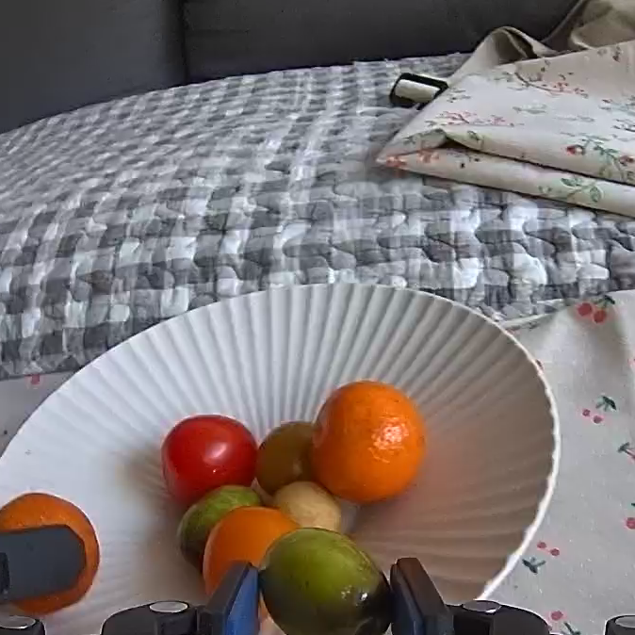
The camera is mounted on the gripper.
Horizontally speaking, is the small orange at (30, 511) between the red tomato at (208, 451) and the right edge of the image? no
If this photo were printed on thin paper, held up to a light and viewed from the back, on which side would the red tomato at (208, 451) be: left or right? right
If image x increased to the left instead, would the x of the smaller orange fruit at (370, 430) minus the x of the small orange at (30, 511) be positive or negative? negative
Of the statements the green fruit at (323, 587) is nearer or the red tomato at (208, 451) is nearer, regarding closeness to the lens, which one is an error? the red tomato is nearer
